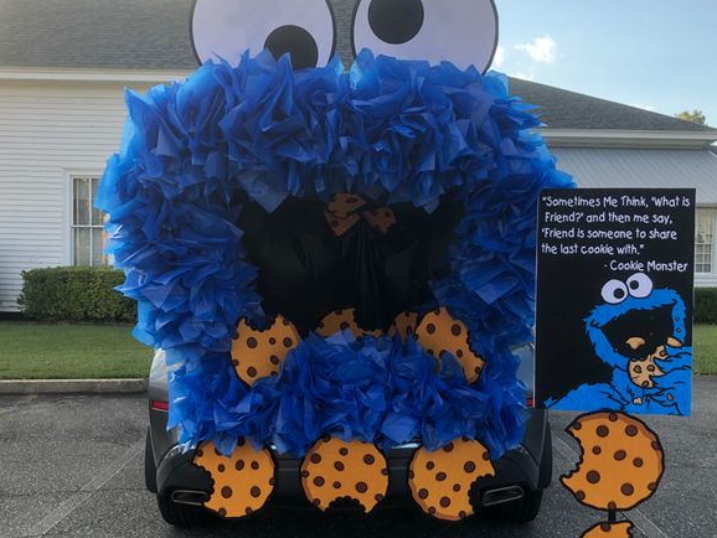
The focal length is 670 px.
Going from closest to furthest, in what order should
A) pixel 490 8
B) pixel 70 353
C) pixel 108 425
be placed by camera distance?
pixel 490 8
pixel 108 425
pixel 70 353

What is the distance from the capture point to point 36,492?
172 inches

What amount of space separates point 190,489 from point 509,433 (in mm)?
1459

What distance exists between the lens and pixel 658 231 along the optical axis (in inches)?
99.5

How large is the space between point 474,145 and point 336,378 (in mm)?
1143

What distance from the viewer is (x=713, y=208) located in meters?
16.3

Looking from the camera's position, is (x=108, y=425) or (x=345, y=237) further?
(x=108, y=425)

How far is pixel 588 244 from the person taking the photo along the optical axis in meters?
2.58

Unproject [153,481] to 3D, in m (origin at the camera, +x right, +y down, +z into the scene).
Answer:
(-1.11, 1.15, 3.65)

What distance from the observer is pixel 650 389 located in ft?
8.17

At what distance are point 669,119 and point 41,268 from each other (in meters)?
14.7

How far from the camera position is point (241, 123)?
258cm

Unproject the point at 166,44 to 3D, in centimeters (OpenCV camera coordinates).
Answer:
(-389, -457, 1388)

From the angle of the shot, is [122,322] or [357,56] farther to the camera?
[122,322]

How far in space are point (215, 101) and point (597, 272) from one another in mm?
1608

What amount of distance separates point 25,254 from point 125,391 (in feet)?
23.3

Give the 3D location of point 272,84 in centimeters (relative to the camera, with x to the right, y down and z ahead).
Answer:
(-33, -70, 260)

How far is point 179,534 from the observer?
3.68 meters

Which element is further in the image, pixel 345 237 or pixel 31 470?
pixel 31 470

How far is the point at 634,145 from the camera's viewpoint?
16.4 m

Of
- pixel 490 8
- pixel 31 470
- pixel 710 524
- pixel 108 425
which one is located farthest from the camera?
pixel 108 425

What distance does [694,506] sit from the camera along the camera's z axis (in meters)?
4.12

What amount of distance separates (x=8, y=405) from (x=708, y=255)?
1599 cm
